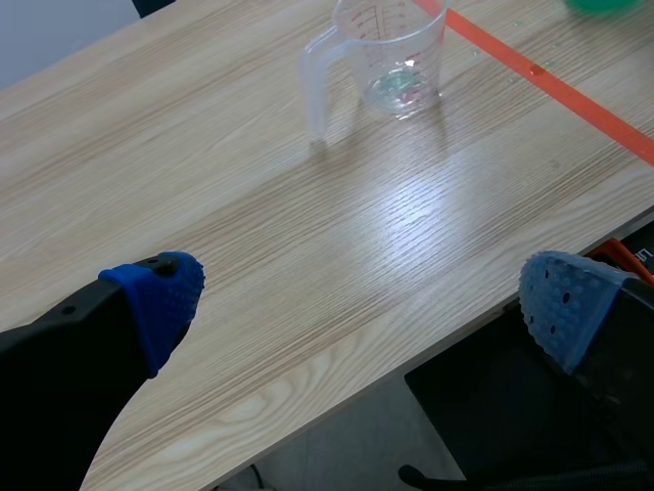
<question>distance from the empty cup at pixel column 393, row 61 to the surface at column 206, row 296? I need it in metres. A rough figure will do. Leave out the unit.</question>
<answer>0.24</answer>
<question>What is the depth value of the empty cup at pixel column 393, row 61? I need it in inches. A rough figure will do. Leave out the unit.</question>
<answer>12</answer>
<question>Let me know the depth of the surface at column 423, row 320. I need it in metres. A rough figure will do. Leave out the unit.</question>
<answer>0.28</answer>
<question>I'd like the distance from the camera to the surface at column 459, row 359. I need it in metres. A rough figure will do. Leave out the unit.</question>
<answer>0.47</answer>
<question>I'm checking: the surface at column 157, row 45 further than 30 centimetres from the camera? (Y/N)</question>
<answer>Y</answer>
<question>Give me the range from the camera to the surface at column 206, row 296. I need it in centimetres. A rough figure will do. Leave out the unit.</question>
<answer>32</answer>
